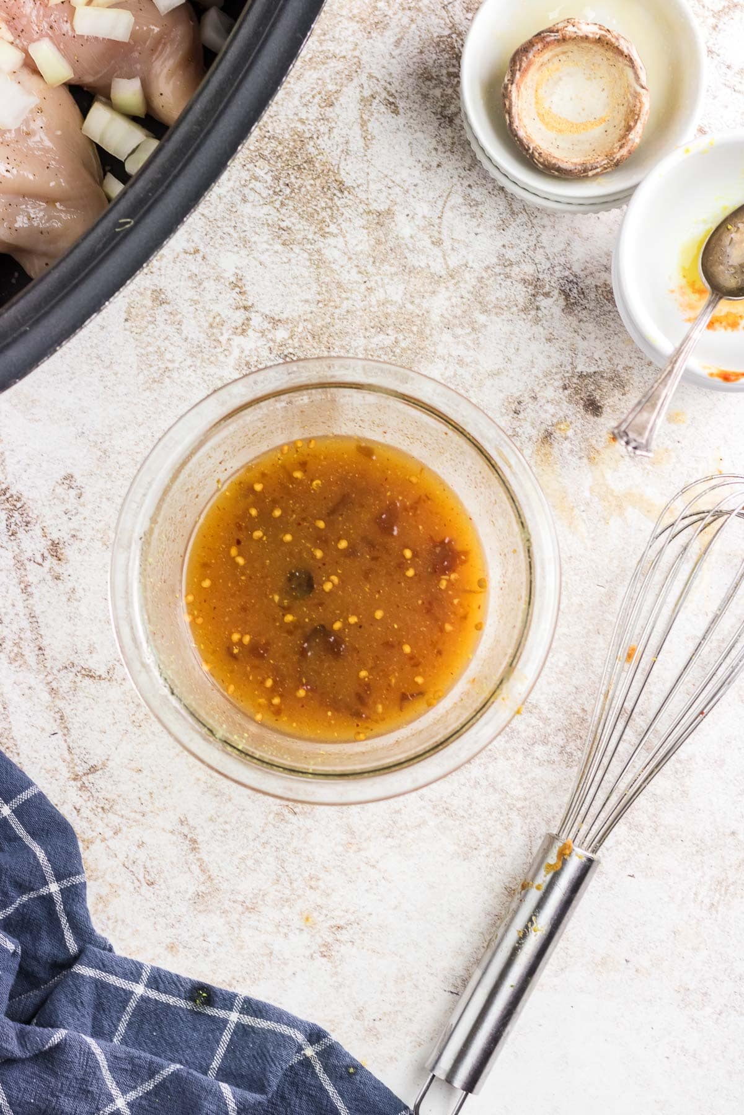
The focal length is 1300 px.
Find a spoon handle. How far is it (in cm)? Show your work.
Pixel: (660, 390)
Opposite edges: (627, 448), (716, 295)
Apparent size = √((716 − 627)² + (448 − 295)²) = 177 px
Actual size ≈ 6.5 cm
Depth = focal length × actual size / apparent size = 1300 × 6.5 / 177 = 47.7 cm
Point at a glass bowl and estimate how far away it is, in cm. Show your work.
Pixel: (305, 417)
Opposite edges: (111, 594), (555, 554)
Apparent size = √((555 − 111)² + (594 − 554)²) = 446 px
Actual size ≈ 17.2 cm
Depth = focal length × actual size / apparent size = 1300 × 17.2 / 446 = 50.1 cm
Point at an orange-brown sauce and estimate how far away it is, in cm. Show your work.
Pixel: (336, 589)
Opposite edges: (242, 707), (427, 468)
Apparent size = √((427 − 242)² + (707 − 468)²) = 302 px
Actual size ≈ 11.6 cm
Depth = focal length × actual size / apparent size = 1300 × 11.6 / 302 = 49.9 cm
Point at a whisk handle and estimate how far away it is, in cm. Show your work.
Pixel: (511, 964)
Opposite edges: (449, 1083), (573, 848)
Apparent size = √((573 − 449)² + (1083 − 848)²) = 266 px
Actual size ≈ 10.3 cm
Depth = focal length × actual size / apparent size = 1300 × 10.3 / 266 = 50.3 cm
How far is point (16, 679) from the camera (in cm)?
50.9
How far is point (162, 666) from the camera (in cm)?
49.8
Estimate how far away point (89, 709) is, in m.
0.508
